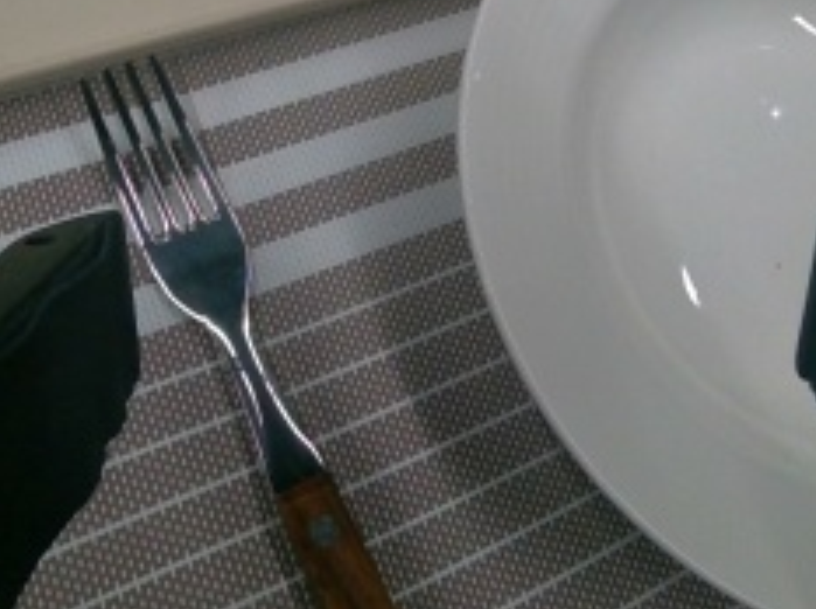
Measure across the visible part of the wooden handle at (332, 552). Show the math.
Actual size ~ 1.4 cm
Edge pixels: (301, 567), (362, 539)
Size in the image = sqrt((362 - 301)**2 + (567 - 539)**2) = 67 px
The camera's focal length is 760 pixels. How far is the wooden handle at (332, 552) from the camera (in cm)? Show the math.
Distance = focal length * actual size / size in the image = 760 * 1.4 / 67 = 15.9 cm
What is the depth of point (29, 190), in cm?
18.3
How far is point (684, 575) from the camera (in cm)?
18.5
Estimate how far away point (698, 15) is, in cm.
21.7
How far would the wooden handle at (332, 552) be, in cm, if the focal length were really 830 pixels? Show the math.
Distance = focal length * actual size / size in the image = 830 * 1.4 / 67 = 17.3 cm
